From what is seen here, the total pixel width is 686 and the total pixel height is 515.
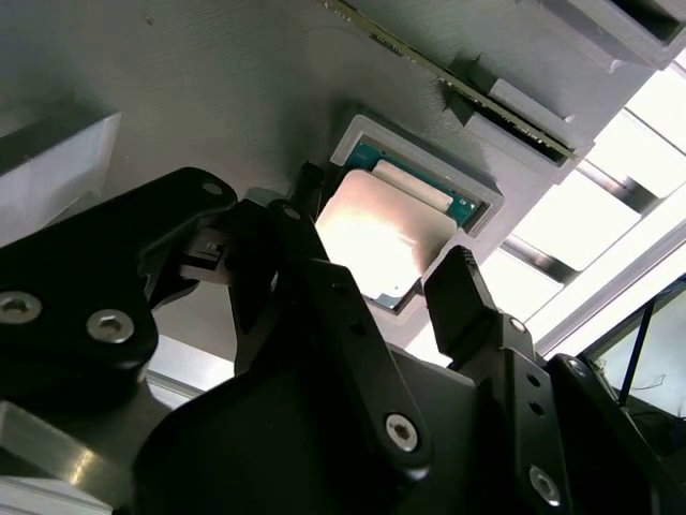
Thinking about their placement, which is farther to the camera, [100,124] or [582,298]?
[582,298]

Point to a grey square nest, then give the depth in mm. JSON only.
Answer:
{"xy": [477, 193], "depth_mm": 139}

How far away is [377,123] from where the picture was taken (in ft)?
0.417

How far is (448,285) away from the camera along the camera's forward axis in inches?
5.57

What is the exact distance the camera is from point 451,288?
13.9 cm

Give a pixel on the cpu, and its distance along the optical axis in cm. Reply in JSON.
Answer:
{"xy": [375, 241], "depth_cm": 14.8}

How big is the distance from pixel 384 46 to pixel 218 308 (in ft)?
0.406

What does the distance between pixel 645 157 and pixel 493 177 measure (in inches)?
2.22

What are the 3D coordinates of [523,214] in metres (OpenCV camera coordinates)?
(0.067, -0.015, 0.155)

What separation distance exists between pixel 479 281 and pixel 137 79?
0.414ft

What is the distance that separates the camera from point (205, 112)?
13.8 cm

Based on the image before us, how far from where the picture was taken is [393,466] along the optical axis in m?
0.058

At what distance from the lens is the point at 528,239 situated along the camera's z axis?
170mm

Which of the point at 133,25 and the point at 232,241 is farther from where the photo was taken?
the point at 133,25

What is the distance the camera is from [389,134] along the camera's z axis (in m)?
0.129

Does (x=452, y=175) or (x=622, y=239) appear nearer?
(x=452, y=175)

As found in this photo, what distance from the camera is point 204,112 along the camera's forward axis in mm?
139

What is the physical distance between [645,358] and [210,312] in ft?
4.460

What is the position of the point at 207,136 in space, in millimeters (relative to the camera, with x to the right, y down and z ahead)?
(-46, -40, 143)
